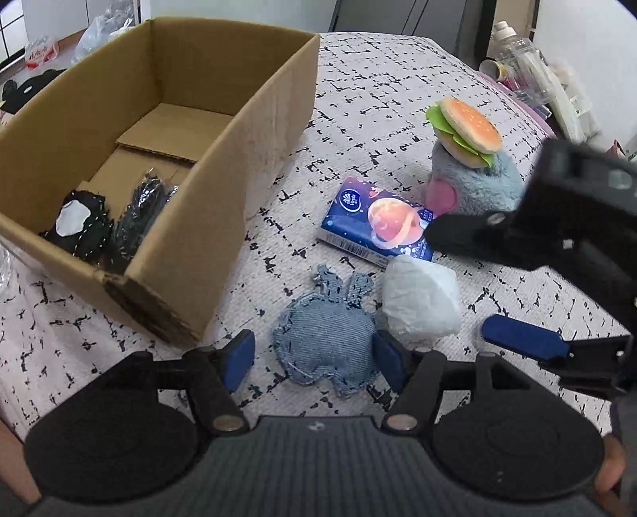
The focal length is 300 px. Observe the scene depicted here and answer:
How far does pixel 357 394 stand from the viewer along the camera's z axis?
0.14 metres

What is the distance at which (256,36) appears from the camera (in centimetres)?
16.5

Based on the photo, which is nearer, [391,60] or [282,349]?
[282,349]

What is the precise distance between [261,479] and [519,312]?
0.21 meters

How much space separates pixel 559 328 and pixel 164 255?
278 millimetres

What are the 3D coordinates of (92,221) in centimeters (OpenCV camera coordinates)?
(-14.3, -2.8, 15.0)

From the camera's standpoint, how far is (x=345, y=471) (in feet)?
0.15

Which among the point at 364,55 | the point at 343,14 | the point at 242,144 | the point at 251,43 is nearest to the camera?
the point at 242,144

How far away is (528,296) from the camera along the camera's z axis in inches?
7.50

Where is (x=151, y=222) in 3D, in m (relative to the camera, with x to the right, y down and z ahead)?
(-0.085, -0.022, 0.136)

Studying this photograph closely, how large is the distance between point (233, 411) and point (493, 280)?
0.20m

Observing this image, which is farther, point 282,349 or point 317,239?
point 317,239

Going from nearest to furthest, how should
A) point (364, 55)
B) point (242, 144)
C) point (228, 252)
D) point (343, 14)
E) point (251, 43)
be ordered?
point (242, 144) → point (228, 252) → point (251, 43) → point (364, 55) → point (343, 14)

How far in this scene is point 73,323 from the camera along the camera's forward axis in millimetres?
137

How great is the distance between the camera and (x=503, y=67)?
0.50 metres

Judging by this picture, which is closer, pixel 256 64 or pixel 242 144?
pixel 242 144

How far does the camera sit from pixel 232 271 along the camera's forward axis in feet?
0.57

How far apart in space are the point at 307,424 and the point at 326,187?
0.599ft

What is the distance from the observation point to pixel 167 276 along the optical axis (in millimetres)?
83

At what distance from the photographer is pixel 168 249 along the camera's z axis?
80 mm

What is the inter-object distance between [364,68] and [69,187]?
0.36m

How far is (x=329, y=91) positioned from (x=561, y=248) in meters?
0.28

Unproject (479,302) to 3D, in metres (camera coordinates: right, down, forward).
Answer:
(0.112, 0.025, 0.180)
